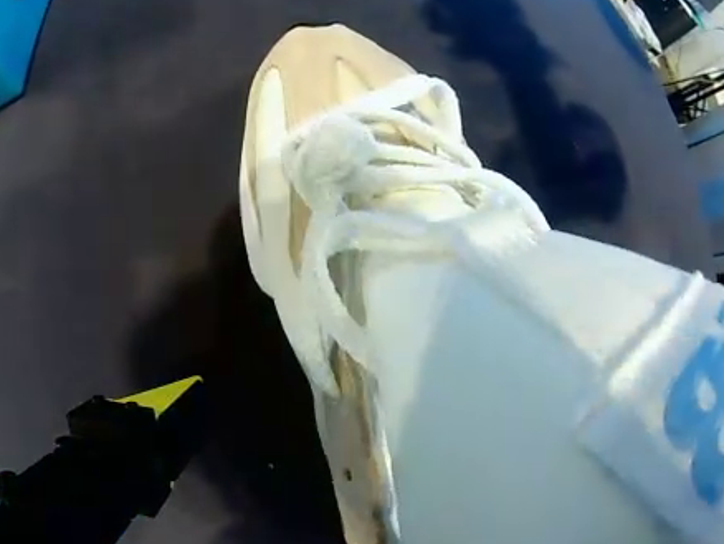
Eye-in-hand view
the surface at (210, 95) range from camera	167 millimetres
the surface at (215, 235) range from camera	163 millimetres
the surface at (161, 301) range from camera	155 millimetres
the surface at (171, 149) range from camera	160 millimetres
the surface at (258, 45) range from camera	174 millimetres
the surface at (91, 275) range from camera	147 millimetres
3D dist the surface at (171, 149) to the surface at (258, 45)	85 millimetres
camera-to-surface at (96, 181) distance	150 millimetres
